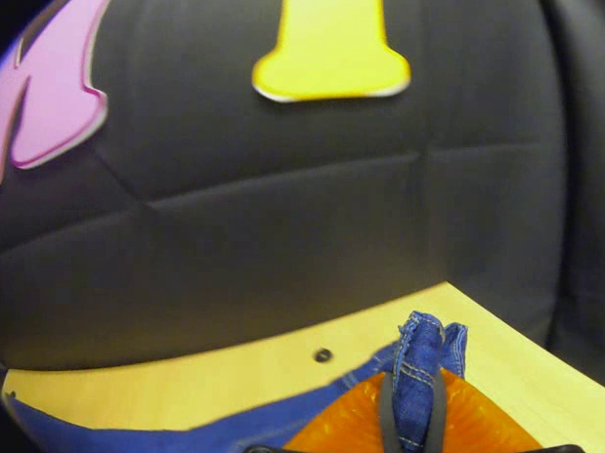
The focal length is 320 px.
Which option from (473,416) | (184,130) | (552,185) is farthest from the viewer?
(552,185)

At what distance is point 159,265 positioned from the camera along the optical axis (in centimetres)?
32.1

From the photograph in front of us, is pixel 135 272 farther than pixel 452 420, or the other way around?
pixel 135 272

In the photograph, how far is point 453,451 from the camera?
2.33 inches

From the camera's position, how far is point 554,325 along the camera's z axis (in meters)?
0.419

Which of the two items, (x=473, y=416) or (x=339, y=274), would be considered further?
(x=339, y=274)

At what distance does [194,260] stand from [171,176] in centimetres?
10.2

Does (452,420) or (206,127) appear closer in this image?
(452,420)

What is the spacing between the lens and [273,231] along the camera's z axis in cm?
33.8

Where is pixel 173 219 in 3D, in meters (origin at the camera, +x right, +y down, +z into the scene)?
(-0.136, -0.010, 0.306)

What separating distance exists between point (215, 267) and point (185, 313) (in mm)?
83

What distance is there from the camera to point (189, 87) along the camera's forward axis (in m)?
0.264

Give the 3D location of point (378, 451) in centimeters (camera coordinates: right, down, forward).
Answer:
(1.5, 7.3, 6.7)

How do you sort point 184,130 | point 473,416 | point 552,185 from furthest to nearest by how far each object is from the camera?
point 552,185
point 184,130
point 473,416

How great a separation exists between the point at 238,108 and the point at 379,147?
0.156 m

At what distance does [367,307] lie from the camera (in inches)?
15.90

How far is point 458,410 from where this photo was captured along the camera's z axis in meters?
0.081

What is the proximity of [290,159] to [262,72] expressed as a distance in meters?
0.105

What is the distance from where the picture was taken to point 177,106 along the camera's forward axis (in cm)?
26.9

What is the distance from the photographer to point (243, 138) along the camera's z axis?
29.2cm

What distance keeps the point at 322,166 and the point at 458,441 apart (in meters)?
0.292

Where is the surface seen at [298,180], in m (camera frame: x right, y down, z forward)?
(-0.005, -0.053, 0.320)

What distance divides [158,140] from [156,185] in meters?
0.050
